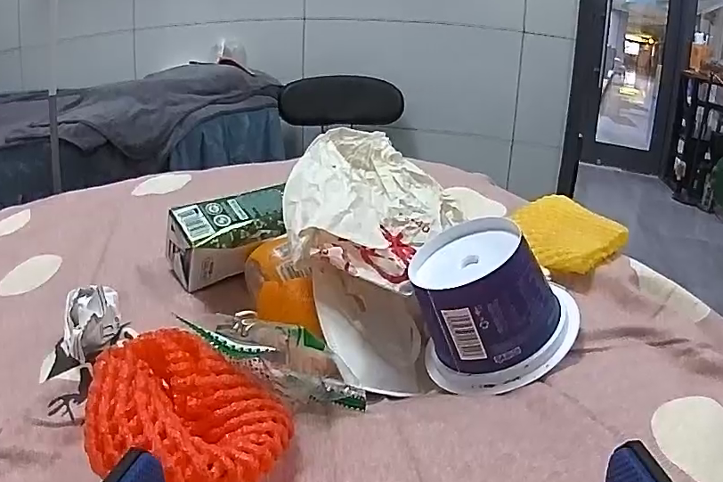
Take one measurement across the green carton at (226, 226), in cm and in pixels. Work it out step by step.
Physical span ~ 5.7 cm
Opposite edges: (219, 197), (239, 274)
Apparent span = sqrt((239 - 219)**2 + (274 - 197)**2) = 80 px
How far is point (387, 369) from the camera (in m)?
0.294
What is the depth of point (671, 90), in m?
3.820
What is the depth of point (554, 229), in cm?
37.5
